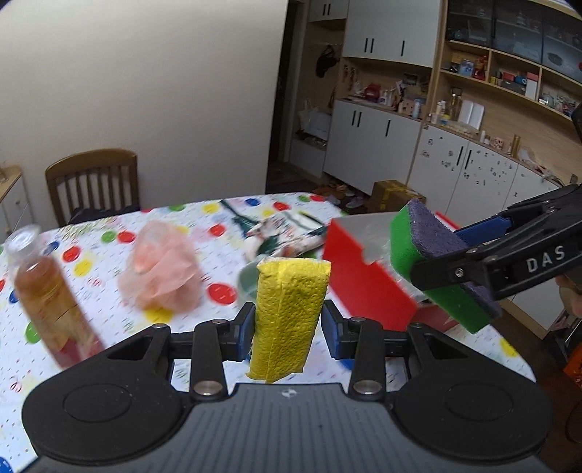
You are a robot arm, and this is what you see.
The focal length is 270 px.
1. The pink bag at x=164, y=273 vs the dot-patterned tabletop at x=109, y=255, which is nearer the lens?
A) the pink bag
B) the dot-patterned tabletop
A) the pink bag
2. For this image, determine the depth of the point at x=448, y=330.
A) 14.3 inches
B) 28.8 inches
A) 14.3 inches
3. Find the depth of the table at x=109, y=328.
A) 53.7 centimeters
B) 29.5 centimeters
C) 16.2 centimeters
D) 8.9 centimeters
B) 29.5 centimeters
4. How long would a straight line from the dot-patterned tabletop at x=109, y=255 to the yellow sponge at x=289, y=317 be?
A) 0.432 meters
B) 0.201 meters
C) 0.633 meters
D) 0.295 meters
A) 0.432 meters
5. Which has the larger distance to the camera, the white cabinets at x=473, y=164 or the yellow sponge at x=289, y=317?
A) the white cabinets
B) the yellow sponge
A) the white cabinets
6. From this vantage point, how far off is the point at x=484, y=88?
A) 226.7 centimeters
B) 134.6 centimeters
B) 134.6 centimeters
